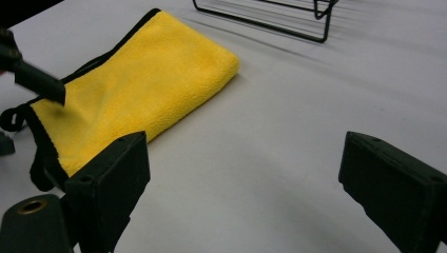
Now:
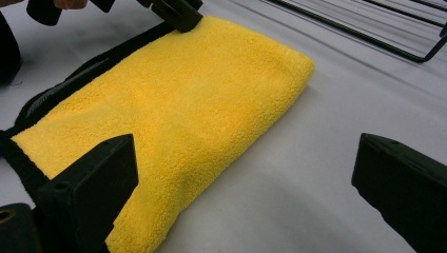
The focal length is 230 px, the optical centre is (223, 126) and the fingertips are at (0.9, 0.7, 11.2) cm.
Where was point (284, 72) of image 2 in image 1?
[212, 65]
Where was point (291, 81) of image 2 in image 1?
[216, 71]
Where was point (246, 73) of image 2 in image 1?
[186, 66]
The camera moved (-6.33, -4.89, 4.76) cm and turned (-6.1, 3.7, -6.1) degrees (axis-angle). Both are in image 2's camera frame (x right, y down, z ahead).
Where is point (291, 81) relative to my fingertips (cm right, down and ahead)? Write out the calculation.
Same point in image 1: (216, 71)
Lens distortion: small
With the camera's turn undone = (216, 71) rotated by (6.1, -3.7, 6.1) degrees = (208, 43)
Shift in x = 208 - 291 = -83 px
Pixels from centre = 208 - 223 = -15 px
Depth = (focal length · move right - pixels from centre · move ahead) / shift = (230 · (-6.33) - (-15) · 4.76) / (-83) = (-1455.9 - (-71.4)) / (-83) = -1384.5 / (-83) = 16.7 cm
Right of the camera = (x - centre x) · depth / focal length = (291 - 223) · 16.7 / 230 = 4.9 cm
Down from the camera = (y - centre y) · depth / focal length = (81 - 126) · 16.7 / 230 = -3.3 cm
From the fingertips = (right, down, depth) - fingertips = (4.9, -3.3, 16.7) - (0.9, 0.7, 11.2) = (4.0, -4.0, 5.5) cm
Is that point where the fingertips would close? no
